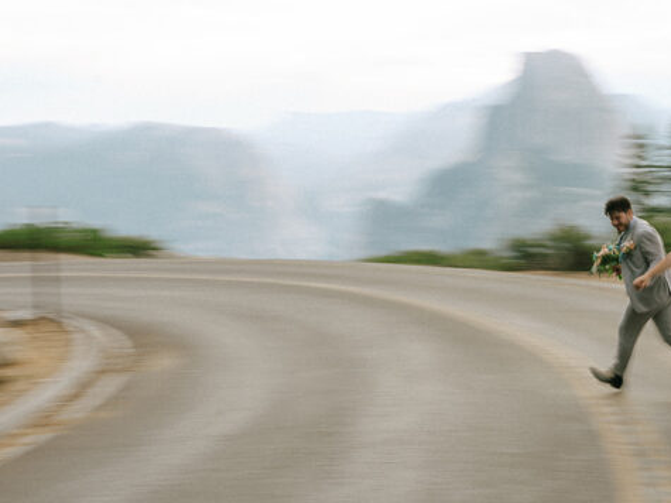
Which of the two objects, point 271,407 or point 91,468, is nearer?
point 91,468

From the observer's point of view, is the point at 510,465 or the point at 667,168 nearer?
the point at 510,465

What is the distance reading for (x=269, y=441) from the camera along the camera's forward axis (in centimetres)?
836

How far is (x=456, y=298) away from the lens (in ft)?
64.2

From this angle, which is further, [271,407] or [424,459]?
[271,407]

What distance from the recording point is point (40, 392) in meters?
11.0

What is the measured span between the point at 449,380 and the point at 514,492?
14.3 feet

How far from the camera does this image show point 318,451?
7874 millimetres

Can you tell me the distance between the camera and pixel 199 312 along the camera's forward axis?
18828mm

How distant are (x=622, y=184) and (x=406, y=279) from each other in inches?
566

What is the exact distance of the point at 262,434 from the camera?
8663 mm

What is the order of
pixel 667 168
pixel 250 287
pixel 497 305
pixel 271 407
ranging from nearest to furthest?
pixel 271 407 → pixel 497 305 → pixel 250 287 → pixel 667 168

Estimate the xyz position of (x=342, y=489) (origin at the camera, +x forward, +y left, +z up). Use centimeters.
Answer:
(670, -6, -152)

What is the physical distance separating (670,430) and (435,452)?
1906mm

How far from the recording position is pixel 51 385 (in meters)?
11.4

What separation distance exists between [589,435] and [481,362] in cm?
401

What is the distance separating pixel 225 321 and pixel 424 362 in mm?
6075

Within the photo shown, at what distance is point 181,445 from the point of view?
839cm

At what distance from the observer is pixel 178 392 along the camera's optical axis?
11095mm

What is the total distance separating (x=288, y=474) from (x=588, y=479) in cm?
205

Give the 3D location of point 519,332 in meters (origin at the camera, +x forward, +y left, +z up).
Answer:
(14.31, -2.58, -1.15)

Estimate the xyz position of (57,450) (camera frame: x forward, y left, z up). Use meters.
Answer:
(8.53, 2.15, -1.55)

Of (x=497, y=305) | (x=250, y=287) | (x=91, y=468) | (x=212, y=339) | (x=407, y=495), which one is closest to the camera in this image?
(x=407, y=495)
